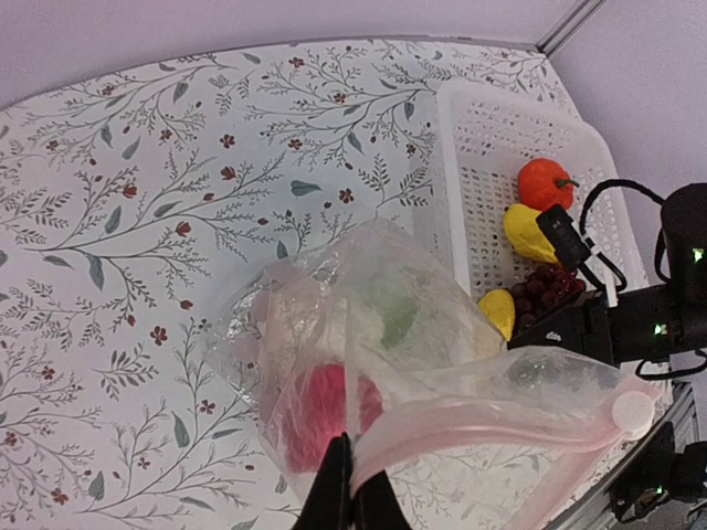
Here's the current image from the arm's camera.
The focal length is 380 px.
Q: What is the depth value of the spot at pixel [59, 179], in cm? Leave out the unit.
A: 31.7
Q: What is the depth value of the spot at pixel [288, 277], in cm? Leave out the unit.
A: 35.2
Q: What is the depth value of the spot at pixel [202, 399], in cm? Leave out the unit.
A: 31.0
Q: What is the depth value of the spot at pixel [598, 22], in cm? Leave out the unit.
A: 49.8
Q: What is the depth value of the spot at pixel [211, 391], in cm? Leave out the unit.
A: 31.3
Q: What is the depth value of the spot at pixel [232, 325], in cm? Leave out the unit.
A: 33.4
